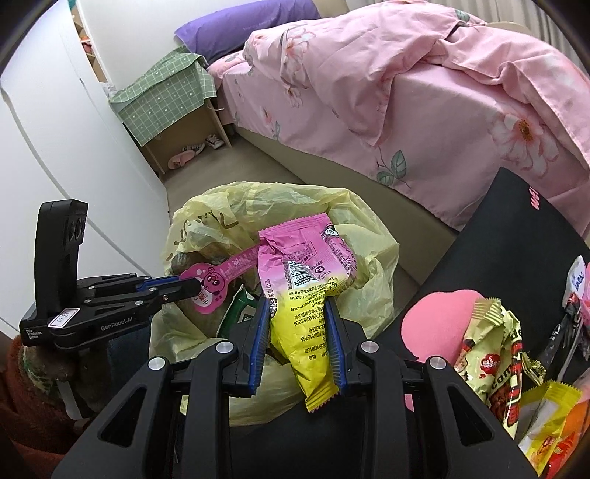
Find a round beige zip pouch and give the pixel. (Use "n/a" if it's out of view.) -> n/a
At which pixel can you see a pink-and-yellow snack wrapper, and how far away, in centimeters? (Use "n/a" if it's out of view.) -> (306, 291), 12.0 centimetres
